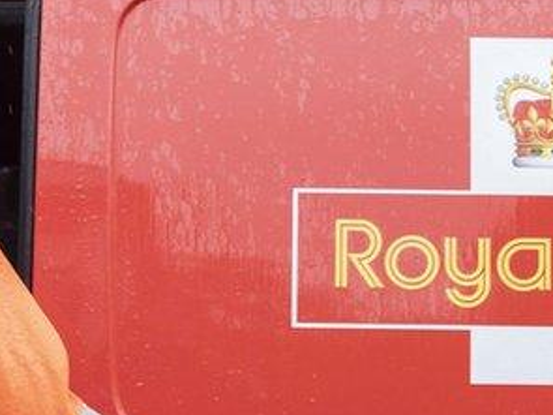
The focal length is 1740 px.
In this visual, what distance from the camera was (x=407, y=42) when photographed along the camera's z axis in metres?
2.37

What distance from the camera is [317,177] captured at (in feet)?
7.59

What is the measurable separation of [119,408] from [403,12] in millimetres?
654

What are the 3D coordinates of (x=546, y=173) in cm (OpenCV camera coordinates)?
(35, -4, 234)

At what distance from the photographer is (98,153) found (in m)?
2.29

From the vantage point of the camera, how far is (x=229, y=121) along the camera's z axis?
91.4 inches

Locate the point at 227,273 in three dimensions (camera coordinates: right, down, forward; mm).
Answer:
(-64, 86, 2284)

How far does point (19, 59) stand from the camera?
119 inches

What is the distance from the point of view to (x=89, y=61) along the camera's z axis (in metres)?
2.32

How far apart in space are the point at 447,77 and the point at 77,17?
1.64 ft

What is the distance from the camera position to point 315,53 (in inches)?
92.8

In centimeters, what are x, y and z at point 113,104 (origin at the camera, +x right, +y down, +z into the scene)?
(-22, -14, 231)

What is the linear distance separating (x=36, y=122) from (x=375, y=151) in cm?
45

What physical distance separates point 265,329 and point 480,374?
287mm

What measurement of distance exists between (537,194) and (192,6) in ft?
1.71

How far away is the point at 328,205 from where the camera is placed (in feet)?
7.57

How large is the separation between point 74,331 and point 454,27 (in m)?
0.65

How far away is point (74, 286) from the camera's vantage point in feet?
7.44
